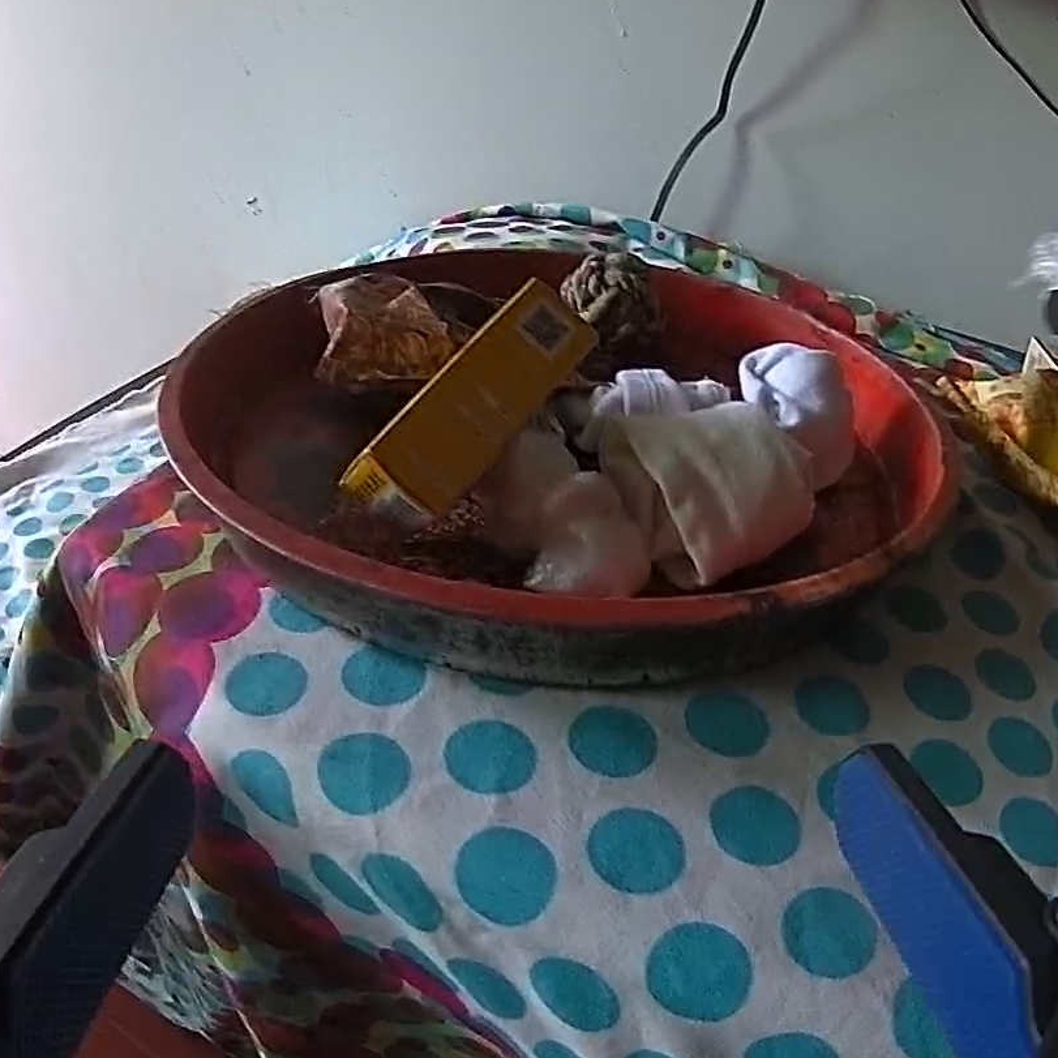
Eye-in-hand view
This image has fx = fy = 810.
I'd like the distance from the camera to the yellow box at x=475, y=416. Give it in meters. 0.244m from the camera.
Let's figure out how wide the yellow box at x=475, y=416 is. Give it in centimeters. 3.0cm, roughly.
